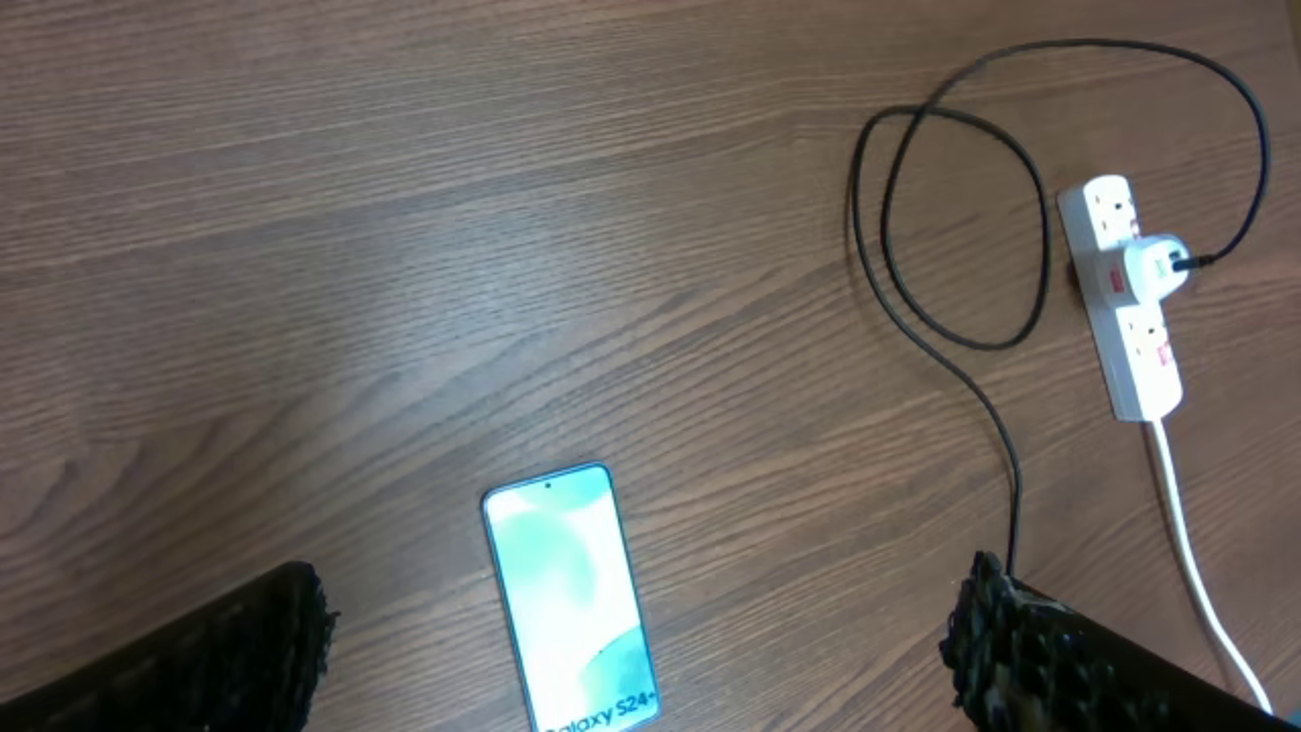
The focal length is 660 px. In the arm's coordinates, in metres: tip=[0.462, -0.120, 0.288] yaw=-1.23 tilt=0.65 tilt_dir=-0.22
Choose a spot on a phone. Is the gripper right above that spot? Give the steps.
Phone: at (549, 515)
Going straight down, the gripper lands at: (452, 465)
Gap right in the image ≈ 0.053 m
Gap up in the image ≈ -0.029 m
Image right, in the arm's axes = (cos(yaw), sin(yaw)) = (cos(-1.23), sin(-1.23)) = (0.334, -0.942)
Image up, in the arm's axes = (-sin(yaw), cos(yaw)) = (0.942, 0.334)
Move = gap right · image right + gap up · image up = 0.053 · (0.334, -0.942) + (-0.029) · (0.942, 0.334) = (-0.010, -0.060) m
Goal = tip + move = (0.462, -0.120) + (-0.010, -0.060) = (0.452, -0.180) m
Length of the move = √((-0.010)² + (-0.060)²) = 0.061 m
Lined up (within 0.02 m)? 0.061 ≥ 0.02, so no
